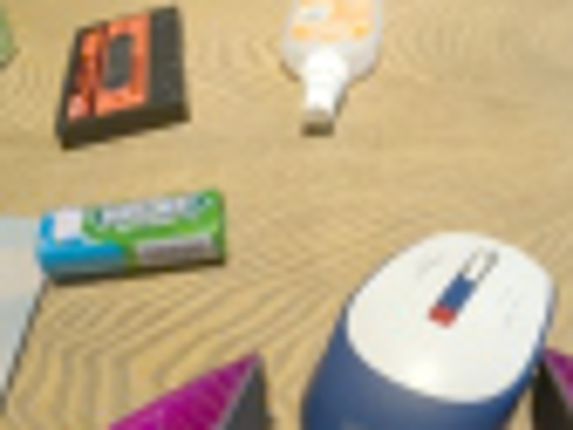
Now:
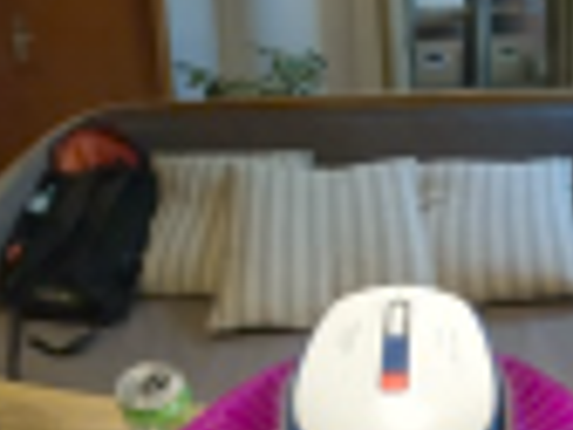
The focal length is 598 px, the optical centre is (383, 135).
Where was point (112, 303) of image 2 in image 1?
out of view
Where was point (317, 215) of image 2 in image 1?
out of view
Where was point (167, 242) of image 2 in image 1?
out of view
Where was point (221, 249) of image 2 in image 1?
out of view
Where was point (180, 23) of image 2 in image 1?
out of view
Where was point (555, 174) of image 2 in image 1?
out of view
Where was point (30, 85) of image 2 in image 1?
out of view
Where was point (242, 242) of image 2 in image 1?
out of view
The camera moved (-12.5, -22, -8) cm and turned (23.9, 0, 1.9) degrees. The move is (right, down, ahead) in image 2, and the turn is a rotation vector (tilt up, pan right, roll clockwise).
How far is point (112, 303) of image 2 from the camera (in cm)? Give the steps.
Match in image 1: out of view, so can't triangulate
Depth ≈ 113.4 cm
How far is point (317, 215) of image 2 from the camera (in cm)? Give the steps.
Match in image 1: out of view, so can't triangulate
Depth ≈ 126.9 cm
